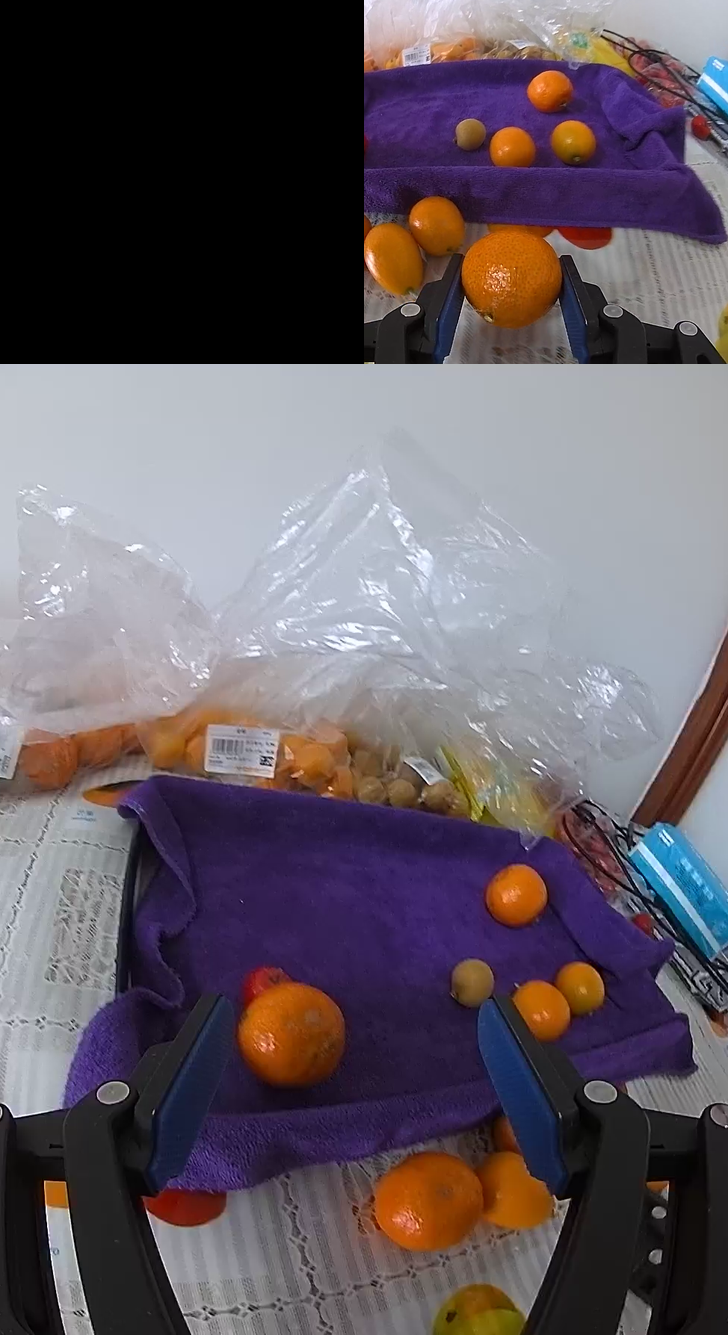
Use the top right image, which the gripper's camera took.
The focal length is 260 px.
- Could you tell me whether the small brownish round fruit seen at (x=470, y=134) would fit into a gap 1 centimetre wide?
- No.
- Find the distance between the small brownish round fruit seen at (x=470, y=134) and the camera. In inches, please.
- 7.8 inches.
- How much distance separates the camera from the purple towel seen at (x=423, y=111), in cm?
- 25.8 centimetres.
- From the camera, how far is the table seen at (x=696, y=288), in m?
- 0.126 metres.
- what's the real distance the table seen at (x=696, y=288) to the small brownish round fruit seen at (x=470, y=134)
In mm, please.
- 198 millimetres.
